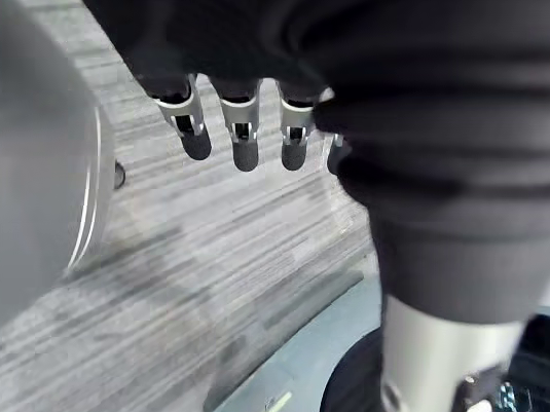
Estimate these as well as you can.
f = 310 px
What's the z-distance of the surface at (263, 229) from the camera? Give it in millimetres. 733 mm, roughly.
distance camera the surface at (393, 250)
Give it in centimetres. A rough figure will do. I'd say 6 cm.
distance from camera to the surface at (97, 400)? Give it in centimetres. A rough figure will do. Estimated at 55 cm.
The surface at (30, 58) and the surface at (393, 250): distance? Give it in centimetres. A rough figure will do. About 23 cm apart.
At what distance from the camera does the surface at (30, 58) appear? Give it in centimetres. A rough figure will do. 19 cm, roughly.
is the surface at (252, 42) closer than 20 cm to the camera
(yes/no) yes
